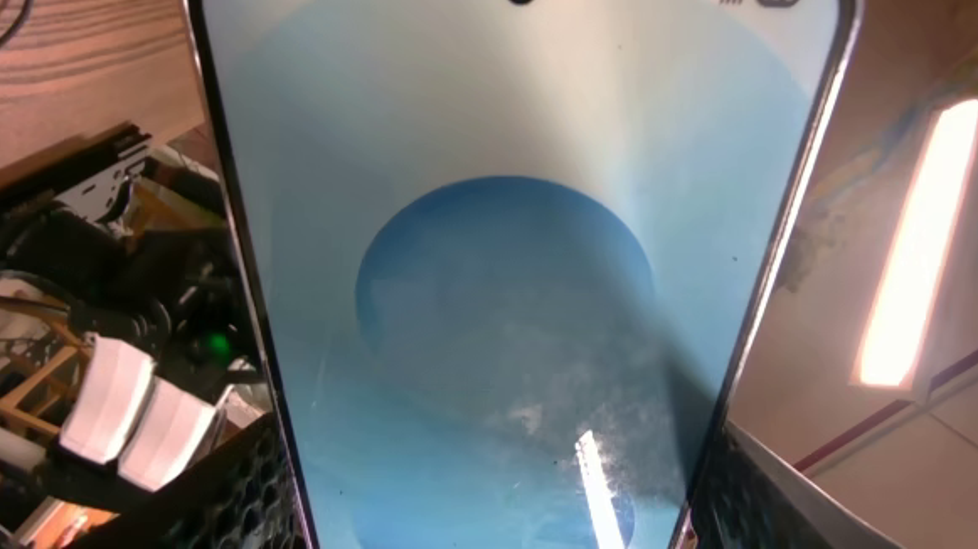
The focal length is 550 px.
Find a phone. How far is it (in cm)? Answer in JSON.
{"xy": [519, 118], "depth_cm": 6.5}
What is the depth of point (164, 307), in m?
0.405
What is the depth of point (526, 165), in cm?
6.8
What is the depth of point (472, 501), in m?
0.092
